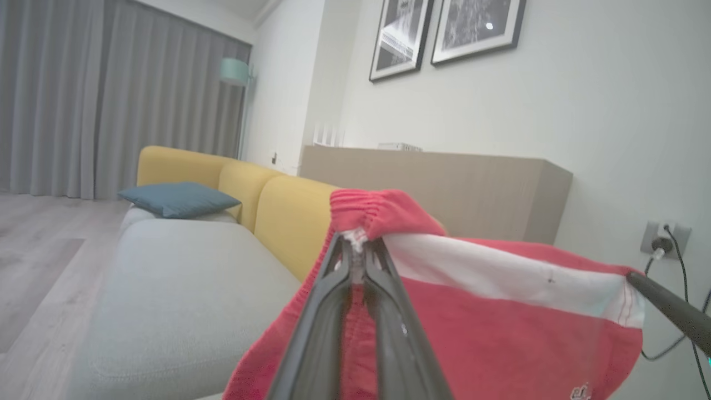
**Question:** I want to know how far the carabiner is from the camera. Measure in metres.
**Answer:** No carabiner visible.

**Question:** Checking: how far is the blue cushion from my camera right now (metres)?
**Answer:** ~1.49 metres.

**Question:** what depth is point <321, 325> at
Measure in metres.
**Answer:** ~0.07 metres.

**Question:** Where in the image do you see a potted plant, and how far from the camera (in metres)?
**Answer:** No potted plant visible.

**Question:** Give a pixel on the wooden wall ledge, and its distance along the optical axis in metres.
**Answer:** <444, 189>, 0.95 metres

